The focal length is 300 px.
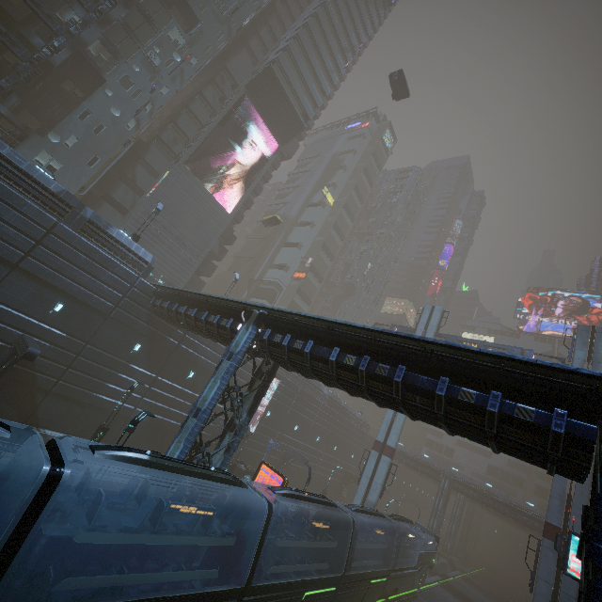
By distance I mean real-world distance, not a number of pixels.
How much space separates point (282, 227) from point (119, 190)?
40.9 m

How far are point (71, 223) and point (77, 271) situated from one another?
3.24m

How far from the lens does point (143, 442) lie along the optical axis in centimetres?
2542

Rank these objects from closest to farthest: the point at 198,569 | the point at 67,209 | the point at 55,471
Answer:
the point at 55,471 → the point at 198,569 → the point at 67,209

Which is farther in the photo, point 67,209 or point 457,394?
point 67,209

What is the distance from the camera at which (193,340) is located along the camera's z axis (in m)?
27.4

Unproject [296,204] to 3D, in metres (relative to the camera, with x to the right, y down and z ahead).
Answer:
(-1.04, -23.62, 73.75)

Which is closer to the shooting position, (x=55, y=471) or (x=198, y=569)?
(x=55, y=471)

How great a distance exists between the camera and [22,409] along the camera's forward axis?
19469mm

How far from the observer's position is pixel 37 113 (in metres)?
30.5

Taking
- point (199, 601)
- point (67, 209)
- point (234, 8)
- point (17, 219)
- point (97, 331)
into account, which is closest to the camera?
point (199, 601)

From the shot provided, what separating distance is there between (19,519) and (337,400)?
1729 inches

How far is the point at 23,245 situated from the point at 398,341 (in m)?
22.4

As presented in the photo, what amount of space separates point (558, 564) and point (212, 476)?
18.4 metres

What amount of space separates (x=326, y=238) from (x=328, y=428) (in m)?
39.0

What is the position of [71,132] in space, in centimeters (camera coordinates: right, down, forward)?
(-2227, -1635, 2914)

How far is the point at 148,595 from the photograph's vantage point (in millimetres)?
8406

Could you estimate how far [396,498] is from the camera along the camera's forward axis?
6881 centimetres

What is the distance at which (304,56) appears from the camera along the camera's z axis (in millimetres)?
43844

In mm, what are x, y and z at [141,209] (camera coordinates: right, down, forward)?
(-17529, -10083, 33094)

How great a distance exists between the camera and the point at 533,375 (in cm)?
787

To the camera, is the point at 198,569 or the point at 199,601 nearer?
the point at 199,601

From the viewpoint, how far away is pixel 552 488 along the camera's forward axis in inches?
907
